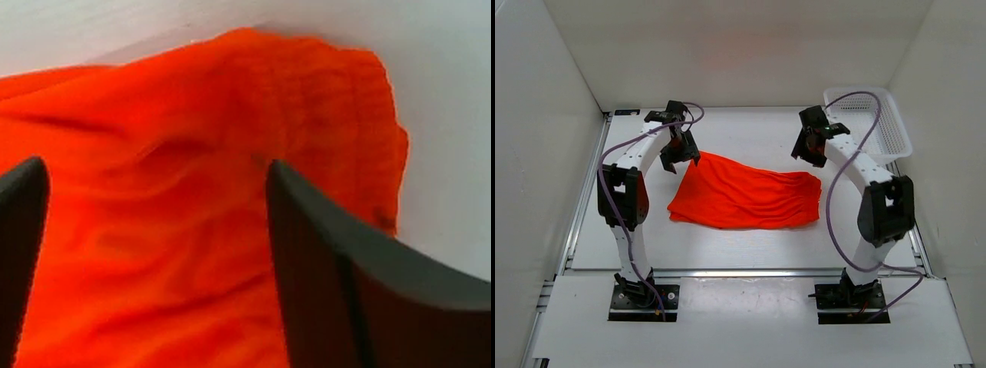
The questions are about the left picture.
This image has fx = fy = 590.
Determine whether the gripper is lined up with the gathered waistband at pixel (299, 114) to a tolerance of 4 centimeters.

no

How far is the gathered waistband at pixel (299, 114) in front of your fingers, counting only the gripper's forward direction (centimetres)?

6.1

